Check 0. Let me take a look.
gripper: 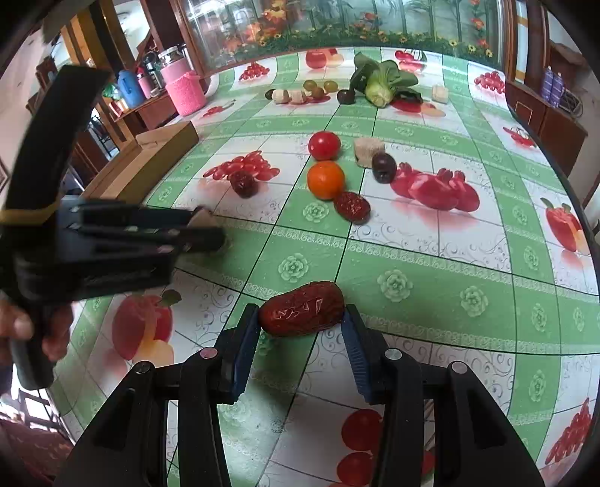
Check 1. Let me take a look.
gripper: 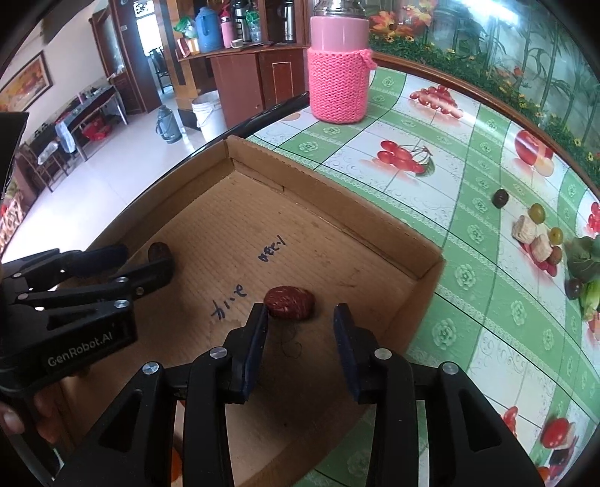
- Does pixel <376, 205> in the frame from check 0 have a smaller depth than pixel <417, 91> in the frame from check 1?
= Yes.
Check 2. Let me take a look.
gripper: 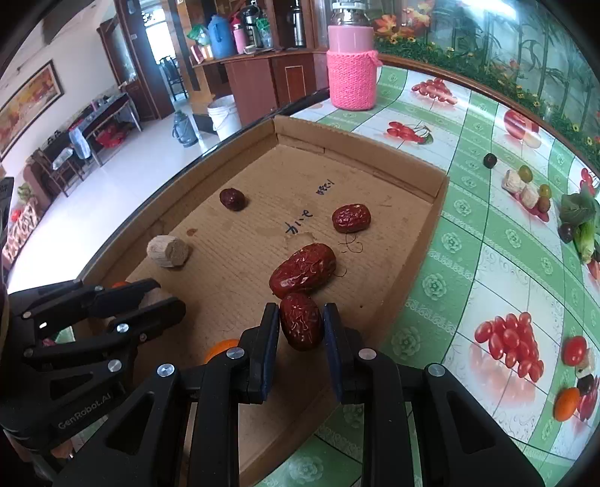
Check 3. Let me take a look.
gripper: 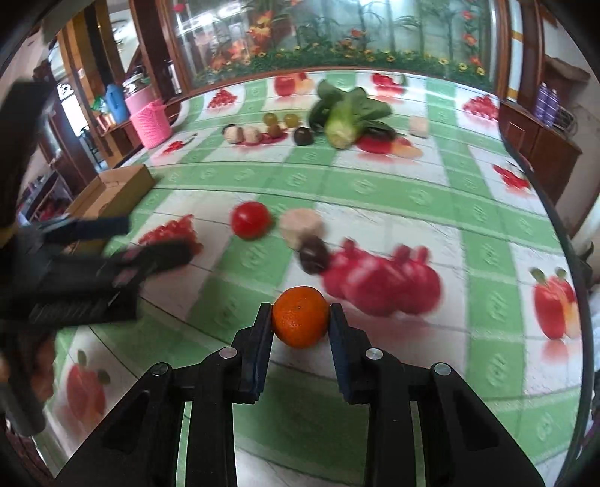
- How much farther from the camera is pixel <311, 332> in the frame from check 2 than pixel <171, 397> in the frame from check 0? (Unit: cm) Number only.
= 4.7
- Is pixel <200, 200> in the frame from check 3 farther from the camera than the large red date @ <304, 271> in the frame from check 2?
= Yes.
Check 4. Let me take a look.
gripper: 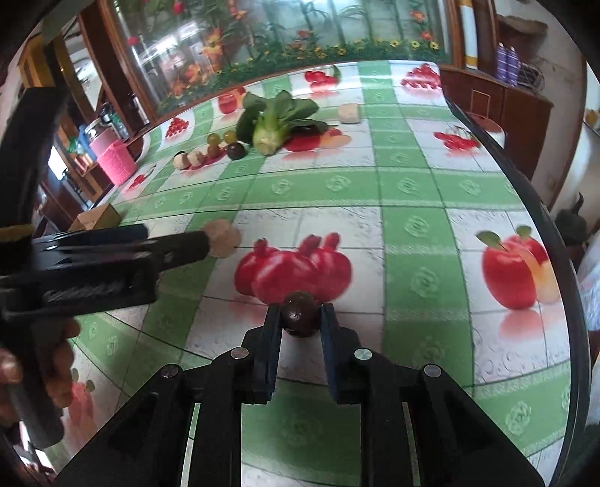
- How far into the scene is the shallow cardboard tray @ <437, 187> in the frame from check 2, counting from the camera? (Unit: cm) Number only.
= 16.7
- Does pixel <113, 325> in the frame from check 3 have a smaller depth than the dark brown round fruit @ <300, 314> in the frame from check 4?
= No.
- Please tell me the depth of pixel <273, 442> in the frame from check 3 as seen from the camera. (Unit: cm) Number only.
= 9.4
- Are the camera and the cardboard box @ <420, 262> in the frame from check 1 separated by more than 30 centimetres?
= No.
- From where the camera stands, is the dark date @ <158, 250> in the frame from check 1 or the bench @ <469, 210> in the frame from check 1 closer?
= dark date
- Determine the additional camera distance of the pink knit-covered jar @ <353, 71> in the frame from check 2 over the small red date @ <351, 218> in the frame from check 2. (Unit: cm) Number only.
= 8.5
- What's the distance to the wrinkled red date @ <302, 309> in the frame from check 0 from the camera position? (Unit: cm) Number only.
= 10.9
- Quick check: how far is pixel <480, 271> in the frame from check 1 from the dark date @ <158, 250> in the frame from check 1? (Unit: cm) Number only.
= 25.3
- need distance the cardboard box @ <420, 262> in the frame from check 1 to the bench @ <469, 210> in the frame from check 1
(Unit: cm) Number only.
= 11.3
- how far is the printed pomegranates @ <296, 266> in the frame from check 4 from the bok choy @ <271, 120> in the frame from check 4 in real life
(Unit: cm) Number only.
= 21.2
